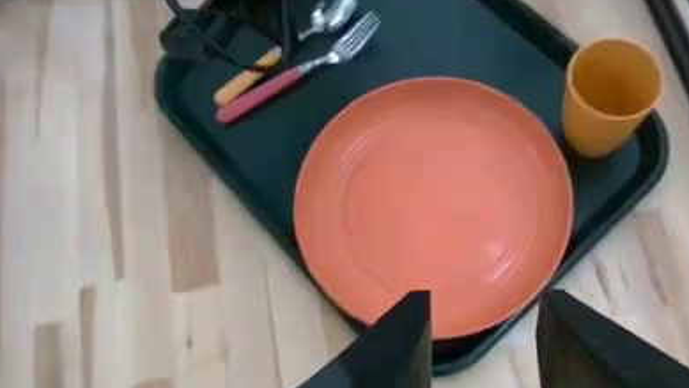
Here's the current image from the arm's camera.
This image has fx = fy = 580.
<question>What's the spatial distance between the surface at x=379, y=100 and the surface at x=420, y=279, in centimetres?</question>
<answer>18.3</answer>
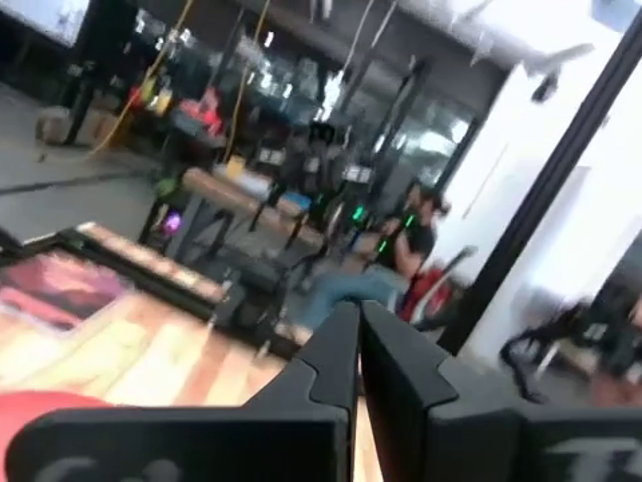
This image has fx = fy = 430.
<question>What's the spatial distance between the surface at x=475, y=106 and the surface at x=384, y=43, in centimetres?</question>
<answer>123.3</answer>
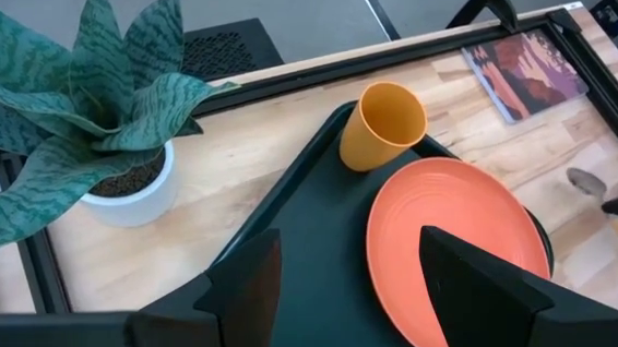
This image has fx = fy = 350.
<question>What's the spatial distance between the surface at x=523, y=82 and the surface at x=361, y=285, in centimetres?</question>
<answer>47.3</answer>
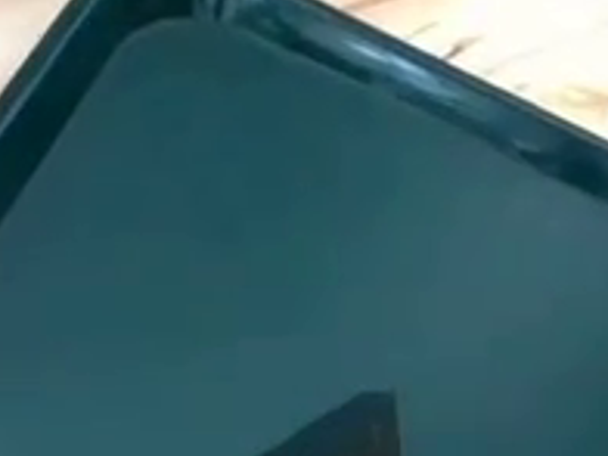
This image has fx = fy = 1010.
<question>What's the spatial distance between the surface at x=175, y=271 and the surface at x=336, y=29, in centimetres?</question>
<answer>15.1</answer>
